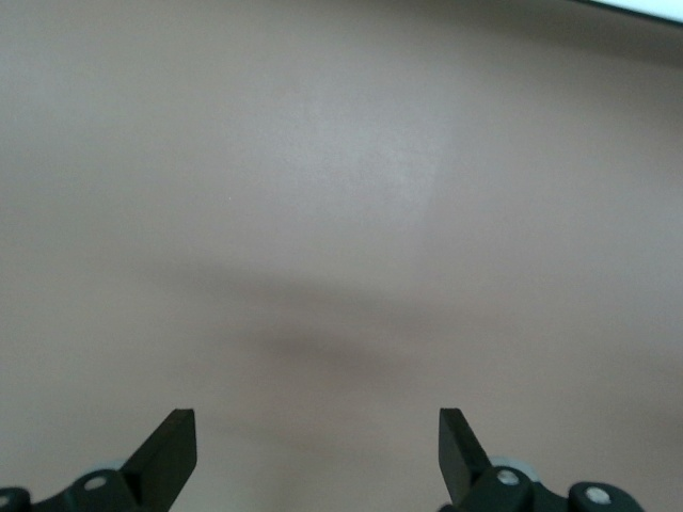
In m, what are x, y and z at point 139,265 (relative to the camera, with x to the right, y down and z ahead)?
(-0.297, 0.006, 0.594)

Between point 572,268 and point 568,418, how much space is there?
0.233 metres

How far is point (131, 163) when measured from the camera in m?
0.574

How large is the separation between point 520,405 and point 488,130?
410mm

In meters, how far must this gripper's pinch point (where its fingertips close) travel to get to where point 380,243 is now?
0.439

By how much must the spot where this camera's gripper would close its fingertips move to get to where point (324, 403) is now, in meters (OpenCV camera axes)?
(-0.020, 0.153, 0.456)

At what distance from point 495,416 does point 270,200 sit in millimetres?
468

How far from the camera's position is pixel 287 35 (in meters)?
0.547

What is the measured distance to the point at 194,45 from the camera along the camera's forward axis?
55.1 cm

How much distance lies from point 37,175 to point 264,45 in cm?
36.4

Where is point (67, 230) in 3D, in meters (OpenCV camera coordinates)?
(-0.397, -0.043, 0.587)

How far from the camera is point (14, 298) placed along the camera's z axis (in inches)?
23.55

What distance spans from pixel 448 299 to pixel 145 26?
561 millimetres

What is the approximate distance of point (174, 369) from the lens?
61.5 cm

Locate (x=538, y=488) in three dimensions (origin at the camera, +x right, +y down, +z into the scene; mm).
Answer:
(50, 58, 105)

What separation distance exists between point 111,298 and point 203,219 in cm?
18.1

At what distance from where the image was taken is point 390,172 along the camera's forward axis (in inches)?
22.68

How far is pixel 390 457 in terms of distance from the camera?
62.9 cm

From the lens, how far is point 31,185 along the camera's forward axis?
574 mm

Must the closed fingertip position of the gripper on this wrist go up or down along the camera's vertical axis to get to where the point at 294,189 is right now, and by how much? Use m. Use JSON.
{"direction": "up", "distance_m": 0.162}

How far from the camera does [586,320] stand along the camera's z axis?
0.606 meters

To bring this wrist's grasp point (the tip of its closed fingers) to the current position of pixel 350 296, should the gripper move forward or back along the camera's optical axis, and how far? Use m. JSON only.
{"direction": "forward", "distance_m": 0.436}
